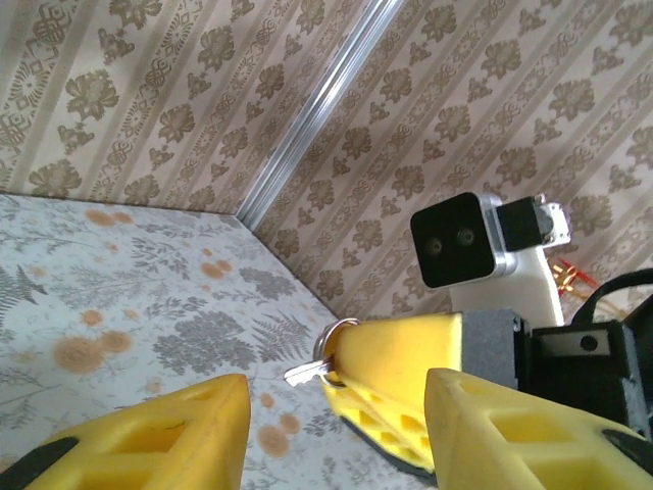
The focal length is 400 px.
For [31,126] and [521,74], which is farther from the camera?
[521,74]

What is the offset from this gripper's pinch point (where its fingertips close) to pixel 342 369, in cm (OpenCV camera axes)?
(0.2, 0.1, 2.1)

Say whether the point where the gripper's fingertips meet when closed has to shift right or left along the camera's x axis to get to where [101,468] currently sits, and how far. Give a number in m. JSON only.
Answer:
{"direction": "left", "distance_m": 0.036}

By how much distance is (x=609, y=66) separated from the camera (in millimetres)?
634

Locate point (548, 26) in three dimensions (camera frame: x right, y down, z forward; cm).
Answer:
(37.3, -37.5, 67.2)

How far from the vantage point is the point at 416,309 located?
77.2cm

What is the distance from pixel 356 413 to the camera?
0.13m

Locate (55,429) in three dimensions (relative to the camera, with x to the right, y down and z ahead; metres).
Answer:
(-0.221, 0.148, 0.317)

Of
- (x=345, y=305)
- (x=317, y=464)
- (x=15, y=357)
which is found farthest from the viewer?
(x=345, y=305)

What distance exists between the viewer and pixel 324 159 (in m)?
0.86

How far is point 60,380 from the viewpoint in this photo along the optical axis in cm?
35.2

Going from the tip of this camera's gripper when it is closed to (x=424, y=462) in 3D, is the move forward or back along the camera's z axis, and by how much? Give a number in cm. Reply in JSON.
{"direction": "forward", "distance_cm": 4.0}

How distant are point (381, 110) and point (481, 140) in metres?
0.21

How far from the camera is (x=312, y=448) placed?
1.532 feet

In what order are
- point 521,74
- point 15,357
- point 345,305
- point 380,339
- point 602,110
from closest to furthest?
1. point 380,339
2. point 15,357
3. point 602,110
4. point 521,74
5. point 345,305

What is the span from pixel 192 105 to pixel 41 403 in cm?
47.9

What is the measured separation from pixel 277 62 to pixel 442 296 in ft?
1.73

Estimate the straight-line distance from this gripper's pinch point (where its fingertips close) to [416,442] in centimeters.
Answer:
4.7

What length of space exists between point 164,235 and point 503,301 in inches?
23.30

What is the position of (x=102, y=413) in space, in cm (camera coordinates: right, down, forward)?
(-20.2, 15.0, 35.0)

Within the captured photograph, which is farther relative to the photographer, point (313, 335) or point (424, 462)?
point (313, 335)

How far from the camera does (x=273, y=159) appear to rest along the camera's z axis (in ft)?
2.91

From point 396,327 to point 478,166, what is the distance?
67.6 centimetres

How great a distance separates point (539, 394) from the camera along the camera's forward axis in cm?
14.8

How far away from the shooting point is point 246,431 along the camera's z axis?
0.09 metres

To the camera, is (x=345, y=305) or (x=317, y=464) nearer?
(x=317, y=464)

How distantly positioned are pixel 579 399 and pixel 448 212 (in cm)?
9.4
